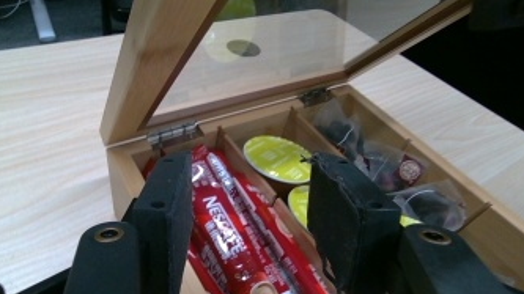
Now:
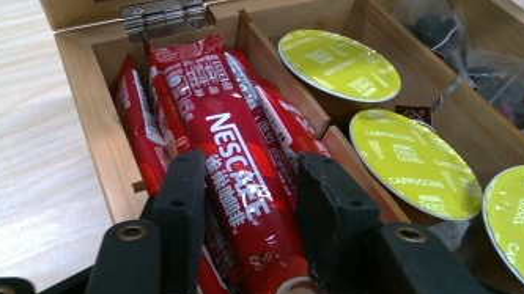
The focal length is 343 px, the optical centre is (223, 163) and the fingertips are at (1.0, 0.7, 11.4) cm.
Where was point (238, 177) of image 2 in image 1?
[224, 233]
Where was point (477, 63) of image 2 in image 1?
[370, 149]
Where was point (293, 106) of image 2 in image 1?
[255, 186]
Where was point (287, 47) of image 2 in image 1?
[248, 150]
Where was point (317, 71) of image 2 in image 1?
[267, 165]
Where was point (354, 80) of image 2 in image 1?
[290, 170]
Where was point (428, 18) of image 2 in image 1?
[335, 123]
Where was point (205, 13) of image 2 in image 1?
[196, 128]
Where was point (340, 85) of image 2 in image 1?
[281, 173]
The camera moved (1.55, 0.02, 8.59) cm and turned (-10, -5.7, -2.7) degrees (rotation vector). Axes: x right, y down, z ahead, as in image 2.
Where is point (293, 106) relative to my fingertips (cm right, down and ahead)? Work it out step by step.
Match in image 1: (255, 186)
Lens distortion: small
Without the rotation = (255, 186) rotated by (10, 5.7, 2.7) degrees = (290, 128)
Shift in y = 128 − 106 = 22 px
Pixels from centre = 128 − 163 = -35 px
Depth = (focal length × move down − pixels from centre × move ahead) ÷ shift = (343 × 0.02 − (-35) × 8.59) ÷ 22 = (6.86 − (-300.65)) ÷ 22 = 307.51 ÷ 22 = 14.0 cm
Right of the camera = (x − centre x) × depth ÷ focal length = (293 − 223) × 14.0 ÷ 343 = 2.9 cm
Down from the camera = (y − centre y) × depth ÷ focal length = (106 − 163) × 14.0 ÷ 343 = -2.3 cm
Offset = (right, down, depth) − fingertips = (2.9, -2.3, 14.0) − (1.0, 0.7, 11.4) = (1.9, -3.0, 2.6) cm
If I closed now, would that point be between the fingertips? no
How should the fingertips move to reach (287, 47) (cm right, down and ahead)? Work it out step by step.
Match in image 1: (248, 150)
Lens distortion: small
Without the rotation = (248, 150) rotated by (10, 5.7, 2.7) degrees = (286, 91)
Shift in y = 91 − 47 = 44 px
Pixels from centre = 91 − 163 = -72 px
Depth = (focal length × move down − pixels from centre × move ahead) ÷ shift = (343 × 0.02 − (-72) × 8.59) ÷ 44 = (6.86 − (-618.48)) ÷ 44 = 625.34 ÷ 44 = 14.2 cm
Right of the camera = (x − centre x) × depth ÷ focal length = (287 − 223) × 14.2 ÷ 343 = 2.6 cm
Down from the camera = (y − centre y) × depth ÷ focal length = (47 − 163) × 14.2 ÷ 343 = -4.8 cm
Offset = (right, down, depth) − fingertips = (2.6, -4.8, 14.2) − (1.0, 0.7, 11.4) = (1.6, -5.5, 2.8) cm
If I closed now, would that point be between the fingertips? no
